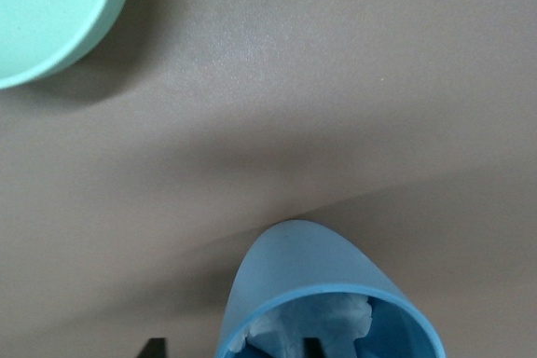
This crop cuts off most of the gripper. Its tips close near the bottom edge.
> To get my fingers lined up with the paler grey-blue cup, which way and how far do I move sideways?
Right: 1.0in.
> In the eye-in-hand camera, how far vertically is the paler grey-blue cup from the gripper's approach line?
Up: 2.0in.
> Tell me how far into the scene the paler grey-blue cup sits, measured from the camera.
5.1in.
